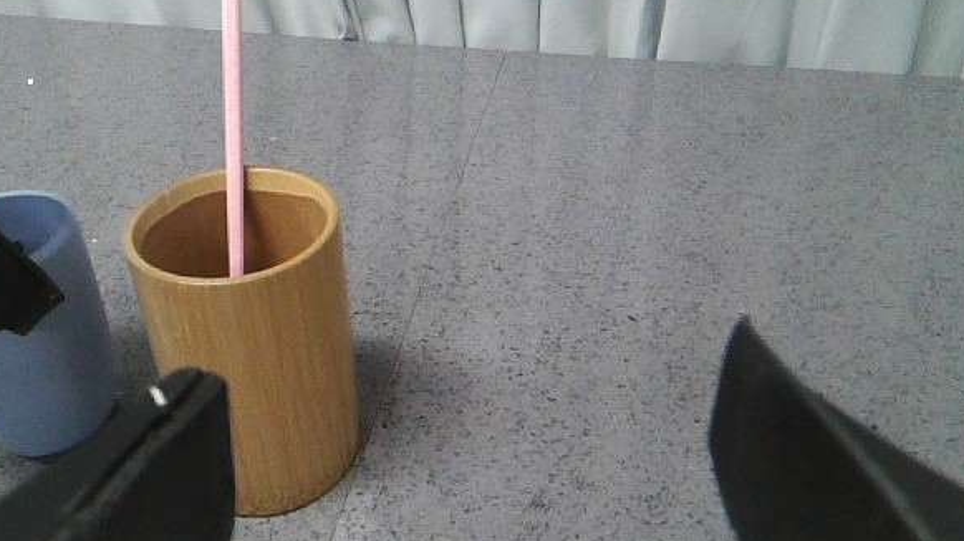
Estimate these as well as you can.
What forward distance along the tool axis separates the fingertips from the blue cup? about 0.204 m
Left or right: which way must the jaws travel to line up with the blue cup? left
